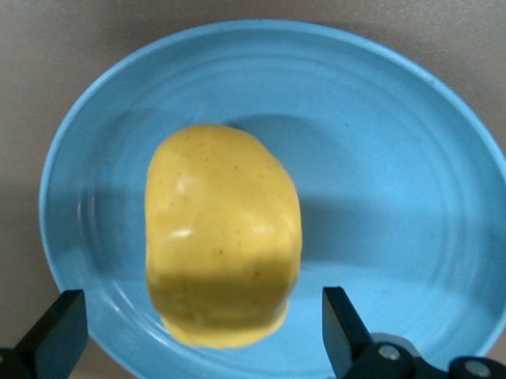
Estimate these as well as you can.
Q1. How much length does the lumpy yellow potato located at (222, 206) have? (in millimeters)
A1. close to 89 millimeters

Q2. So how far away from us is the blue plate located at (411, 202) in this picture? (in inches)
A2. Looks like 6.5 inches.

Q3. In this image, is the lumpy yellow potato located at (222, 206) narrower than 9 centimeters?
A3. yes

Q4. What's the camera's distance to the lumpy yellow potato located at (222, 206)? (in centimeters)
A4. Approximately 14.3 centimeters.

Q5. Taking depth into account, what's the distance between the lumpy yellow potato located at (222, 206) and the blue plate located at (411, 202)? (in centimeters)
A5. ~8.1 centimeters

